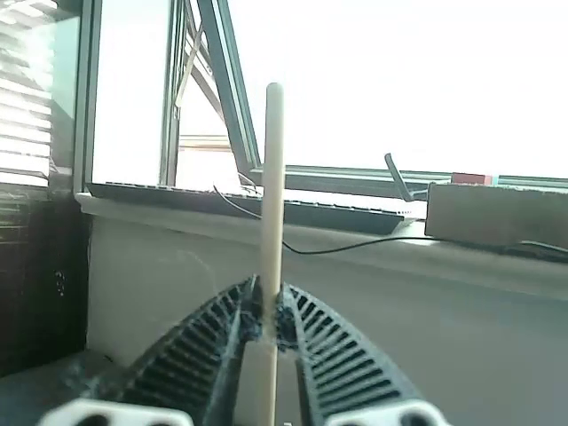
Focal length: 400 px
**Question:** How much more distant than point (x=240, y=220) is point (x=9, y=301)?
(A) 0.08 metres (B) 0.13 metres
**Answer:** (B)

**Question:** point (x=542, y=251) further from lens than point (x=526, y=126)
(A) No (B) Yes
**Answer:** (A)

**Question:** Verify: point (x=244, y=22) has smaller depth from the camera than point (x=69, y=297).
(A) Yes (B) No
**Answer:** (B)

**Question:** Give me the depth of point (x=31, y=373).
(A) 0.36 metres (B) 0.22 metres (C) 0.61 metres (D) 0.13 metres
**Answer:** (C)

